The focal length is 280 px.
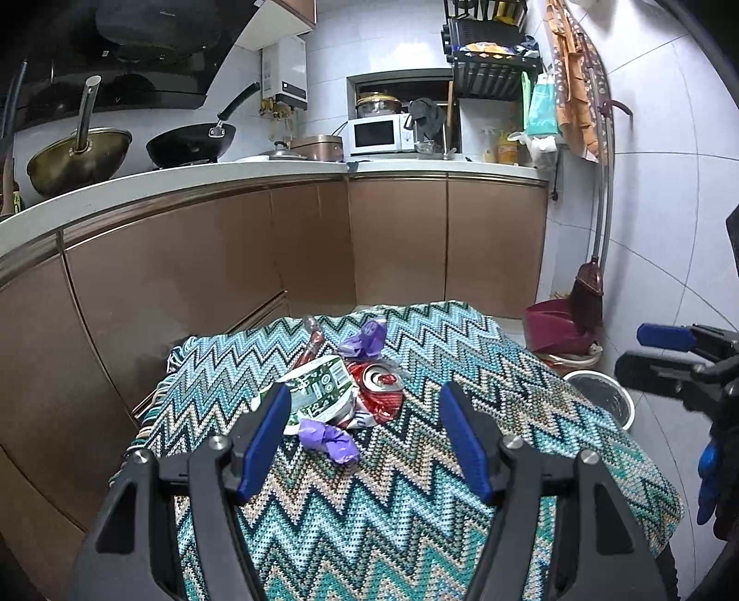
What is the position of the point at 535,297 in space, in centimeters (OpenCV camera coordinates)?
(81.2, -7.0, 118.5)

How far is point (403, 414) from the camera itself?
32.6 centimetres

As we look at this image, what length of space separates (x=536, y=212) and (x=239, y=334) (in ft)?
3.937

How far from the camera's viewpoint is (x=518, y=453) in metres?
0.068

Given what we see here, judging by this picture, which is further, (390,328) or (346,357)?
(390,328)

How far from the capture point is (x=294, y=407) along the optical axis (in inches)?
12.20

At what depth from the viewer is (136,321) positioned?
1.222 feet

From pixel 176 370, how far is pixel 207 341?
9.7 centimetres

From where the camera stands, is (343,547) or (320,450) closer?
(343,547)

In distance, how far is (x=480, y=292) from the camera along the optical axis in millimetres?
1264

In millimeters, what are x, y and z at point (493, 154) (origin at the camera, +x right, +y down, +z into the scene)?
(740, -910, 1338)

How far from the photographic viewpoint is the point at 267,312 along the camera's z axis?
0.763 meters

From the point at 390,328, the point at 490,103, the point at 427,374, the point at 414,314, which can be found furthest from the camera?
the point at 490,103

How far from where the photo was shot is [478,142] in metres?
1.379

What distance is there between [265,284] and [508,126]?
161.5 centimetres

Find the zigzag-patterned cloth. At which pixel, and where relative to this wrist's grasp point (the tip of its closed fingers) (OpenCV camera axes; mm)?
(415, 485), offset (49, 134, 106)

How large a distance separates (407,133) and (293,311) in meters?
1.291

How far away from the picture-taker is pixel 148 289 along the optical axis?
0.393 meters
